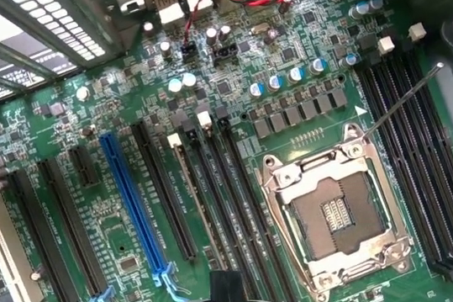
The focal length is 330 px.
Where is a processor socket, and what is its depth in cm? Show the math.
Pixel: (336, 223)
Edge pixels: (313, 155), (361, 277)
Apparent span = √((361 − 313)² + (277 − 155)²) = 131 px
True span ≈ 8.3 cm
Depth = focal length × true span ÷ apparent span = 330 × 8.3 ÷ 131 = 20.9 cm
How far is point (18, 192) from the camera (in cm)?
19.8
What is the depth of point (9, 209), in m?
0.207
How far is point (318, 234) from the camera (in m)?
0.209
